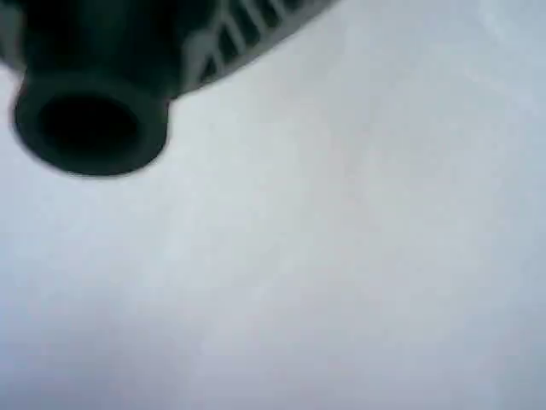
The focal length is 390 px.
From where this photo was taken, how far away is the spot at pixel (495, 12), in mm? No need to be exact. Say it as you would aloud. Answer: one hundred sixty-one millimetres
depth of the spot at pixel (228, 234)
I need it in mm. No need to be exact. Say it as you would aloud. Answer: two hundred nine millimetres
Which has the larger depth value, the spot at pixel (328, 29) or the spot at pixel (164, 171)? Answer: the spot at pixel (164, 171)
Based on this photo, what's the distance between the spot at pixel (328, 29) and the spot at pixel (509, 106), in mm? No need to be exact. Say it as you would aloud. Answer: ninety millimetres
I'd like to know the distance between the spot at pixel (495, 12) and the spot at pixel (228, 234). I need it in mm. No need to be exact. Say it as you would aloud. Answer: one hundred fifty-nine millimetres
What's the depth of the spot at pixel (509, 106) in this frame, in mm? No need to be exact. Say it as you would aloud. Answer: one hundred seventy-six millimetres
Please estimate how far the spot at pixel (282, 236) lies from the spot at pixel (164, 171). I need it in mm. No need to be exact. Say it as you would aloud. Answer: seventy-one millimetres
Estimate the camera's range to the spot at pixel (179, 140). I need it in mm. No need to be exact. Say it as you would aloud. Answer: one hundred eighty-nine millimetres
